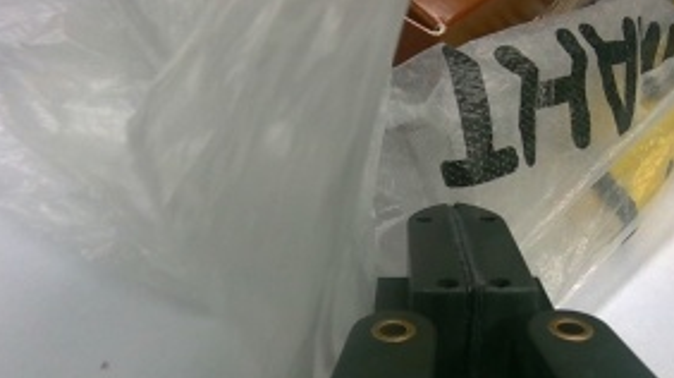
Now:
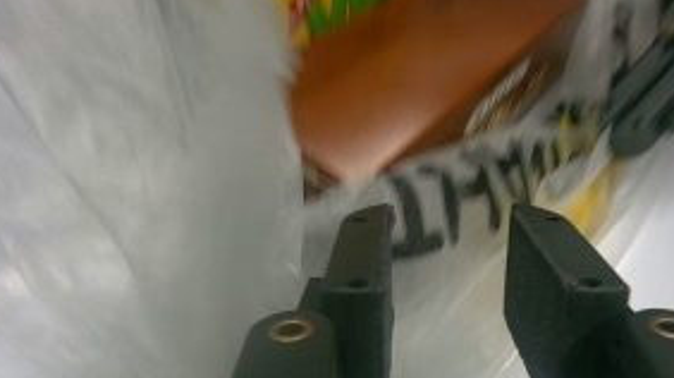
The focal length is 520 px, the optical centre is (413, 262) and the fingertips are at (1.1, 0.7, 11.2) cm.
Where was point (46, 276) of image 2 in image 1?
[27, 112]
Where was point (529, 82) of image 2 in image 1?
out of view
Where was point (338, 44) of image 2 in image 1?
out of view
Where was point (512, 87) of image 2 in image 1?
out of view
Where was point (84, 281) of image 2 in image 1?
[73, 122]
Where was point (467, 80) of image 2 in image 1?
out of view
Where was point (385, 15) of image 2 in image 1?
out of view
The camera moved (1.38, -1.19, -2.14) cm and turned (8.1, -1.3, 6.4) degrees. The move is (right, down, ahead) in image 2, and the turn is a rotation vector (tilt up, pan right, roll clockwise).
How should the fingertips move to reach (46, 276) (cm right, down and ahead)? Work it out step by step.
Same point in image 1: (27, 112)
Lens distortion: small
Without the rotation = (27, 112) rotated by (-8.1, 1.3, -6.4) degrees = (44, 232)
Shift in y = 232 − 276 = -44 px
Pixels from centre = 232 − 262 = -30 px
Depth = (focal length × move down − pixels from centre × move ahead) ÷ shift = (520 × (-1.19) − (-30) × (-2.14)) ÷ (-44) = (-618.8 − 64.2) ÷ (-44) = -683 ÷ (-44) = 15.5 cm
Right of the camera ≈ -11.1 cm
Down from the camera ≈ 0.4 cm
From the fingertips = (right, down, depth) − fingertips = (-11.1, 0.4, 15.5) − (1.1, 0.7, 11.2) = (-12.2, -0.3, 4.3) cm
Between the fingers? no
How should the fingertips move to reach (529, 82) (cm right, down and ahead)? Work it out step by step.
Same point in image 1: out of view, so can't triangulate
Depth by eye ≈ 19.4 cm
Right of the camera = (x − centre x) × depth ÷ focal length = (529 − 413) × 19.4 ÷ 520 = 4.3 cm
Down from the camera = (y − centre y) × depth ÷ focal length = (82 − 262) × 19.4 ÷ 520 = -6.7 cm
From the fingertips = (right, down, depth) − fingertips = (4.3, -6.7, 19.4) − (1.1, 0.7, 11.2) = (3.2, -7.4, 8.2) cm
Between the fingers? no
